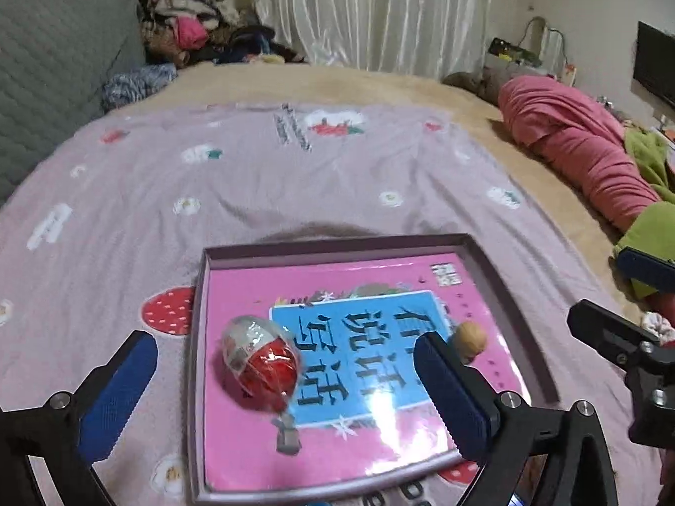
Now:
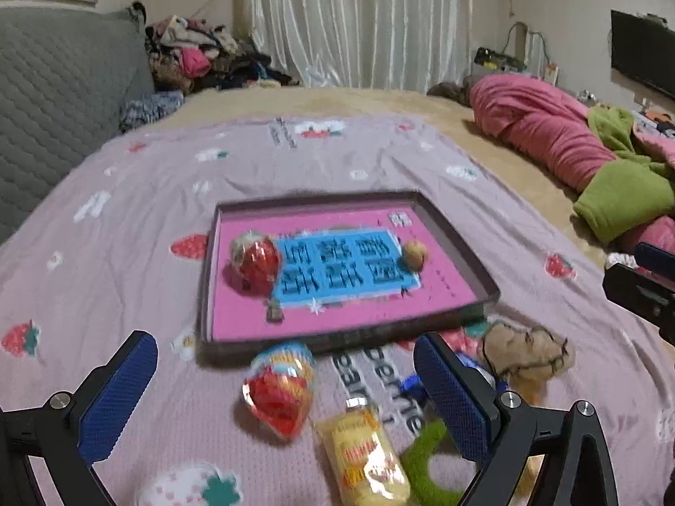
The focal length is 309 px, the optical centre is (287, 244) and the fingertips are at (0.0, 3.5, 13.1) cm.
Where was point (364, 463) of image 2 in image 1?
out of view
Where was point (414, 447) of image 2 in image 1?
out of view
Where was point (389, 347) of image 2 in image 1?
[430, 480]
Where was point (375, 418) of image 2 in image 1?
out of view
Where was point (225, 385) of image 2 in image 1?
out of view
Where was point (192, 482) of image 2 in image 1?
out of view
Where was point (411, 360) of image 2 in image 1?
[453, 492]
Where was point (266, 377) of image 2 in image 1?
out of view
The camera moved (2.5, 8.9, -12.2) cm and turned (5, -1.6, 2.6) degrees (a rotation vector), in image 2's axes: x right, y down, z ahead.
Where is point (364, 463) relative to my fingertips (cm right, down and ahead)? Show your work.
In image 1: out of view, so can't triangulate
Depth ≈ 15.5 cm
Right of the camera ≈ 4.9 cm
Down from the camera ≈ 13.9 cm
From the fingertips = (right, down, depth) - fingertips = (4.9, 13.9, 15.5) - (0.0, 3.5, 13.1) = (4.9, 10.4, 2.4) cm
Would closing now pinch that exact spot? no
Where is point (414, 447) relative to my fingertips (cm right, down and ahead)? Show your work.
In image 1: out of view, so can't triangulate
Depth ≈ 16.0 cm
Right of the camera ≈ 8.5 cm
Down from the camera ≈ 13.6 cm
From the fingertips = (right, down, depth) - fingertips = (8.5, 13.6, 16.0) - (0.0, 3.5, 13.1) = (8.5, 10.1, 2.9) cm
Would closing now pinch that exact spot? no
